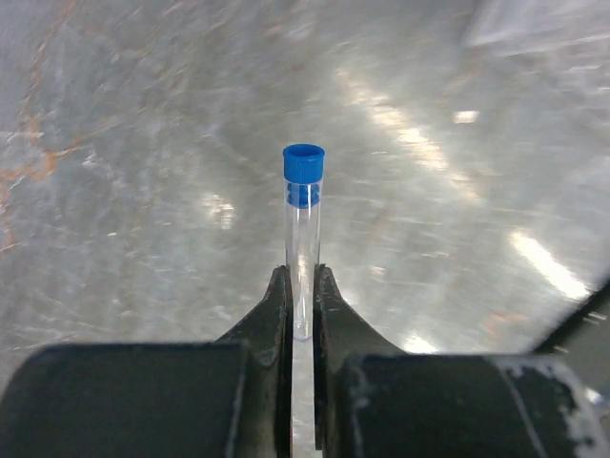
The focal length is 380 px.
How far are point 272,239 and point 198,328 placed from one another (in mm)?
69

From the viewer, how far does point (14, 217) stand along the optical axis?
189 millimetres

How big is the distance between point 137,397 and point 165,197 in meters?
0.18

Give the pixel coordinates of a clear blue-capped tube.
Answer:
(304,205)

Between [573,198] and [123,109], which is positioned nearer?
[123,109]

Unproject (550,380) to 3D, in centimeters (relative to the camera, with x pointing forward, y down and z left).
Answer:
(3.2, 1.3, -2.1)

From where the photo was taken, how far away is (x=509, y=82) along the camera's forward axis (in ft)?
0.65

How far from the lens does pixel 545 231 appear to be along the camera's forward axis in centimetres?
22.7

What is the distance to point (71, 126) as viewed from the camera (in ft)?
0.59

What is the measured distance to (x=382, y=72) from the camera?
7.43 inches

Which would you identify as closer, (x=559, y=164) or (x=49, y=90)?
(x=49, y=90)

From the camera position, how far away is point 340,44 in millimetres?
183

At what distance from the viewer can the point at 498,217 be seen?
22.0 cm

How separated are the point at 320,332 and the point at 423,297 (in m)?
0.16

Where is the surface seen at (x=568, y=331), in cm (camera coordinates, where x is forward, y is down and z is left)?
(25.2, 6.9, -17.6)

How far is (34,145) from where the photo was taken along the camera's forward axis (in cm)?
18.0

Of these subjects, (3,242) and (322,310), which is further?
(3,242)

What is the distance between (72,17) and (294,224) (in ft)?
0.47
